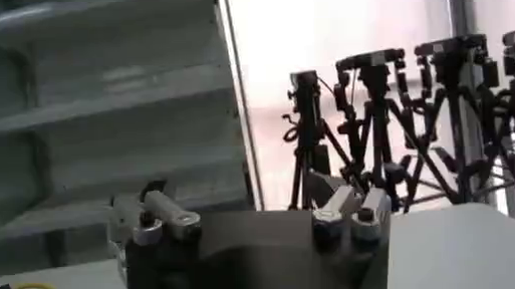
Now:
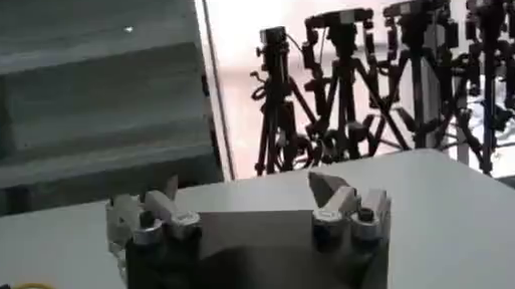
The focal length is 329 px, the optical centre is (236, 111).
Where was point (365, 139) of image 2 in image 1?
[403, 181]
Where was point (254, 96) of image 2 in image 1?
[286, 138]
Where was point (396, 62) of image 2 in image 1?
[431, 101]
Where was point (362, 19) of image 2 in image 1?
[393, 59]
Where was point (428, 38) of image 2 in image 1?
[464, 77]
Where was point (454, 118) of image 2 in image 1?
[499, 159]
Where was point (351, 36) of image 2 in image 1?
[383, 77]
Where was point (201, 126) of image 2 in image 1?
[234, 170]
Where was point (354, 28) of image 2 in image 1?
[386, 69]
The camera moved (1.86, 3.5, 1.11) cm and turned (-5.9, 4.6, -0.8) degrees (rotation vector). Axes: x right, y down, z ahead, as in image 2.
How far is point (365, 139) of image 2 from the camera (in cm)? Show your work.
Same point in image 1: (403, 181)
Lens distortion: small
With the camera's turn undone = (403, 181) rotated by (5.9, -4.6, 0.8) degrees = (368, 146)
Disparity in y = 146 − 139 = 7 px, too small to triangulate
Depth by eye ≈ 130.6 cm
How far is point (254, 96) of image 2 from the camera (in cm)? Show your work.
Same point in image 1: (286, 138)
Lens distortion: small
With the camera's turn undone = (286, 138) rotated by (5.9, -4.6, 0.8) degrees = (259, 104)
Disparity in y = 104 − 96 = 8 px, too small to triangulate
Depth by eye ≈ 135.7 cm
